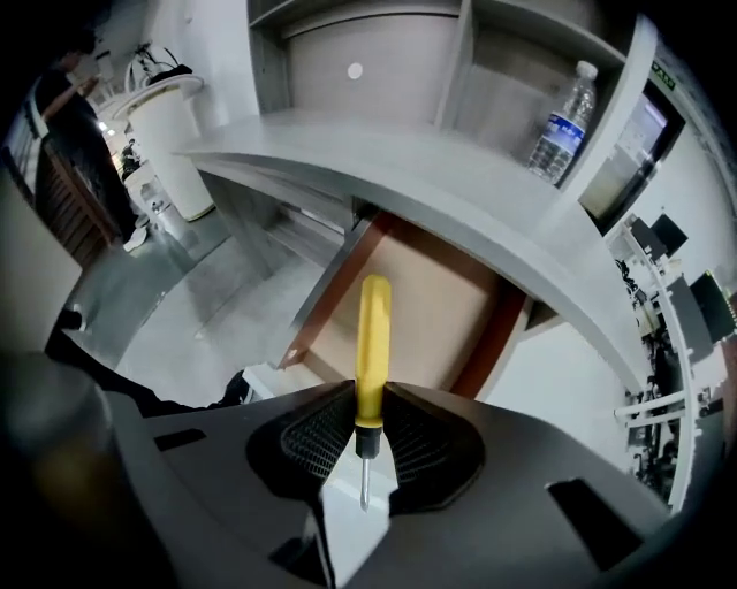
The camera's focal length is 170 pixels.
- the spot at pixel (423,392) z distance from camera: 0.083 m.
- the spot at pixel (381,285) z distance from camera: 0.116 m.
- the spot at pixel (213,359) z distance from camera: 0.681 m.
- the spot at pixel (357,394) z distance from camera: 0.101 m.
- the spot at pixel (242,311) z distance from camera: 0.774 m.
